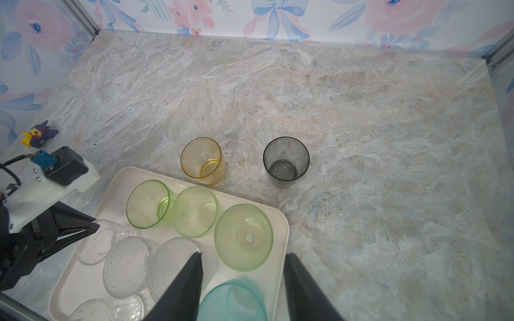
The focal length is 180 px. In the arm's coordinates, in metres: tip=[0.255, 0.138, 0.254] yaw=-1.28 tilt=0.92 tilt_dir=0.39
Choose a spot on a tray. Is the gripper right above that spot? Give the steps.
Tray: at (79, 286)
Where the gripper would land: (256, 256)
Offset right in the image ≈ -0.331 m
Offset up in the image ≈ -0.048 m
Image right, in the arm's axes = (cos(yaw), sin(yaw)) = (cos(-1.28), sin(-1.28)) = (0.287, -0.958)
Image up, in the arm's axes = (-sin(yaw), cos(yaw)) = (0.958, 0.287)
Move = offset right · image right + offset up · image up = -0.331 · (0.287, -0.958) + (-0.048) · (0.958, 0.287) = (-0.141, 0.303) m
Goal = tip + move = (0.255, 0.138) + (-0.141, 0.303) = (0.114, 0.441) m
Length of the move = √((-0.141)² + 0.303²) = 0.334 m
Lined up (within 0.02 m)? 0.334 ≥ 0.02, so no
